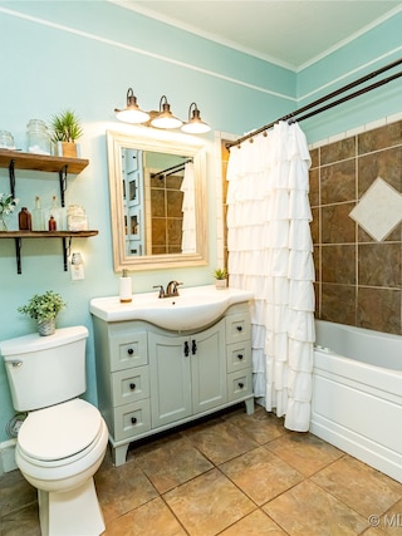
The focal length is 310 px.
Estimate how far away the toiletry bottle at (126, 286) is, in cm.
202.3
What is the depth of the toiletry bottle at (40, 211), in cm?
186.5
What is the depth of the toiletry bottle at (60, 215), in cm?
186.8
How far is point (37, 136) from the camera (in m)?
1.791
